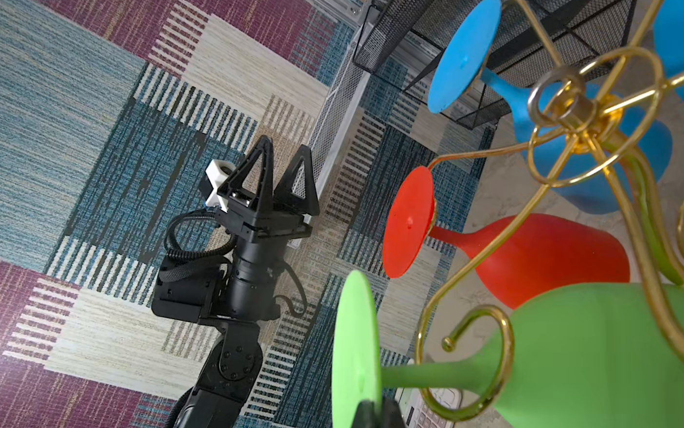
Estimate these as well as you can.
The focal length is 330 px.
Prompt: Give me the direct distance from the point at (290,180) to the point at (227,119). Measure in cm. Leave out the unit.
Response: 33.0

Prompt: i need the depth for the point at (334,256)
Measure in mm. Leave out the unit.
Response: 750

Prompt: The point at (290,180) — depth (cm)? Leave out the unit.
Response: 45.1

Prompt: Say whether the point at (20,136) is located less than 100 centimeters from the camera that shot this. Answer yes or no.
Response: yes

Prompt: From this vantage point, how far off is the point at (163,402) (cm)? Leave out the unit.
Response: 65.5

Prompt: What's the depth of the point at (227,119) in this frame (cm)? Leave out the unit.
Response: 70.5

